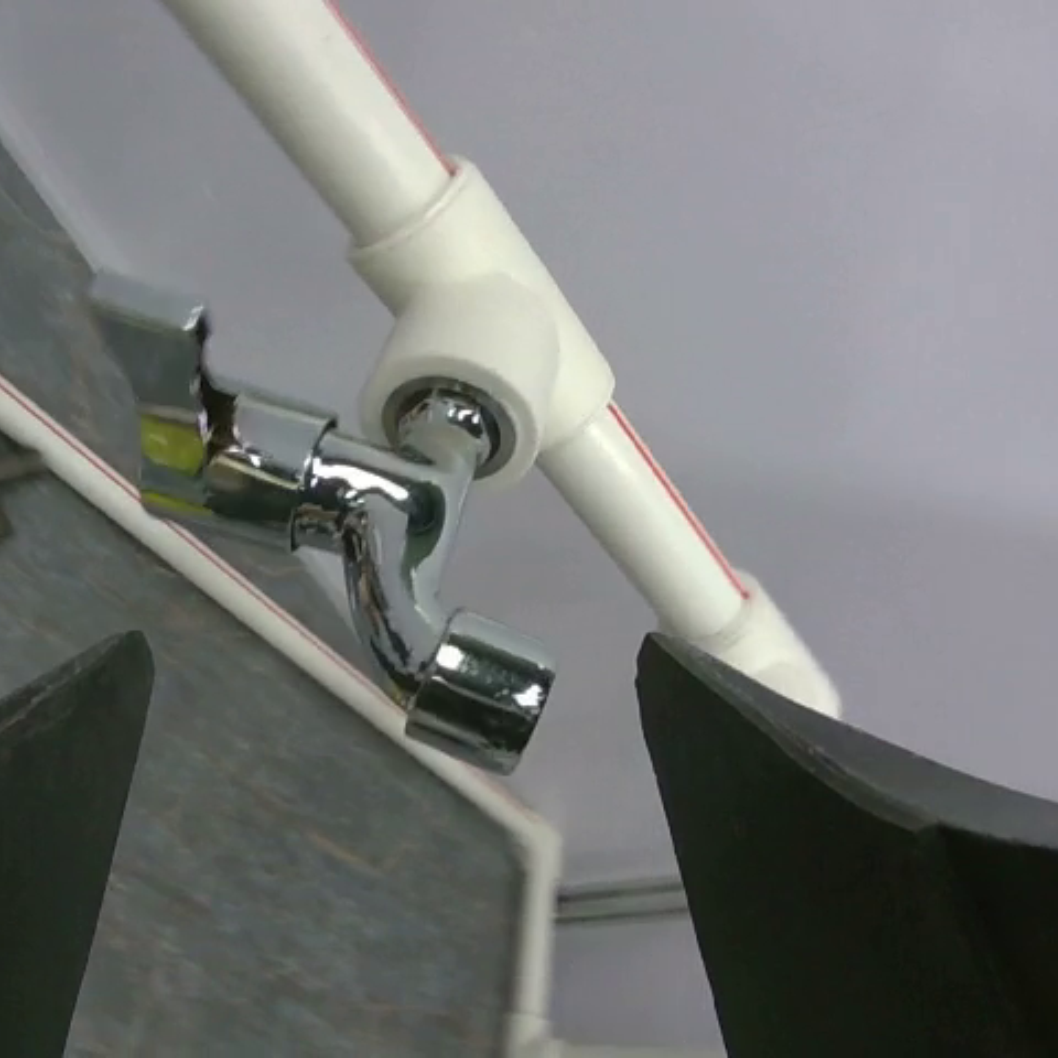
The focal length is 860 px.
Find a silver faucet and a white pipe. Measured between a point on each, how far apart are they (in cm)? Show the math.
Silver faucet: at (252, 463), depth ≈ 14.5 cm
White pipe: at (289, 56), depth ≈ 15.6 cm
Difference across the image ≈ 7.6 cm
Depth difference = 15.6 - 14.5 = 1.1 cm
Straight-line distance = sqrt(difference across the image^2 + depth difference^2) = sqrt(7.6^2 + 1.1^2) = 7.7 cm
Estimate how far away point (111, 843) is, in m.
0.13
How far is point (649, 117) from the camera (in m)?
0.49
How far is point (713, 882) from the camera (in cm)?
11.4
